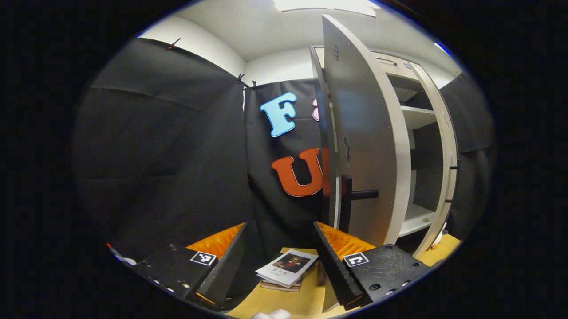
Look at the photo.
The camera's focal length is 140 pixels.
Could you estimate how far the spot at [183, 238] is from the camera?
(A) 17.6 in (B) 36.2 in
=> (A)
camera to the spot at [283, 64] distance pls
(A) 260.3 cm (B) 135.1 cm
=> (B)
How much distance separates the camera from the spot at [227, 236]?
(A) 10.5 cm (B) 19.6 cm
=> (A)
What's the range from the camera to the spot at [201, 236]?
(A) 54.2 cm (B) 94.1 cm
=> (A)
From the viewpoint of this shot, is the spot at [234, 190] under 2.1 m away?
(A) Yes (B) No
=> (A)
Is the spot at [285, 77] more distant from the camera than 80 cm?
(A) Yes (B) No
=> (A)
